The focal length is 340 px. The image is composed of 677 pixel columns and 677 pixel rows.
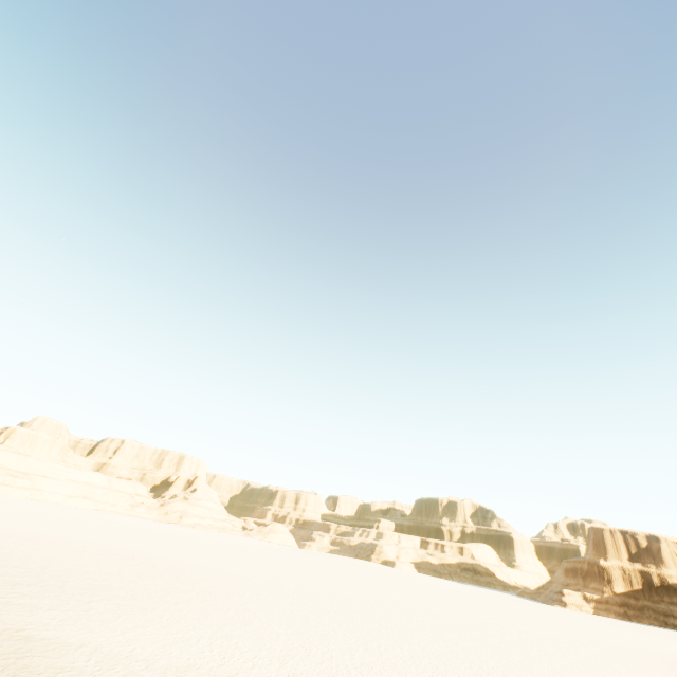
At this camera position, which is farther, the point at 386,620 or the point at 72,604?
the point at 386,620

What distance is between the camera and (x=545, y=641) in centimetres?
2502

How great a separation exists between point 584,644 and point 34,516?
58881mm

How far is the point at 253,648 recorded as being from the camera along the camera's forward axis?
38.8 feet

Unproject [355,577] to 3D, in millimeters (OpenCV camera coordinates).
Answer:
(2382, 32548, 46188)

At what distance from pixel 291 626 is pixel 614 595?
246 ft

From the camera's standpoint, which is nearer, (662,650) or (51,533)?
(51,533)

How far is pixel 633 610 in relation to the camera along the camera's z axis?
57750 mm

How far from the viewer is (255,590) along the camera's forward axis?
22.4 m

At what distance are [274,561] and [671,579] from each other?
68690mm

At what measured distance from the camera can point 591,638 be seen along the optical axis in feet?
104

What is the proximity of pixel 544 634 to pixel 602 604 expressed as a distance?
47680mm

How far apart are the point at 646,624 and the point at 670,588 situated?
8626 mm

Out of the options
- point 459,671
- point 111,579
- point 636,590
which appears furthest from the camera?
point 636,590

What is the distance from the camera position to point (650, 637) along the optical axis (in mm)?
43500

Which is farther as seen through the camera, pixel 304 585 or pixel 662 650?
pixel 662 650

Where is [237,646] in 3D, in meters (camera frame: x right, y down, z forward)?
(-3.50, 10.70, 11.74)

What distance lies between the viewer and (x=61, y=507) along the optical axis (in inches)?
2566

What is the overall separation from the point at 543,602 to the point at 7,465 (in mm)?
111599

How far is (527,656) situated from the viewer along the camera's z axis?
62.5 feet

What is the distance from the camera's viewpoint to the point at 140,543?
36.0 metres

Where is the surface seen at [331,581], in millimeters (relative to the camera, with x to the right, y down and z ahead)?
(-730, 25774, 35938)

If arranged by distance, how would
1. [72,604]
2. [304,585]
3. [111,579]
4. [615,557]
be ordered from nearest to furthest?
[72,604], [111,579], [304,585], [615,557]
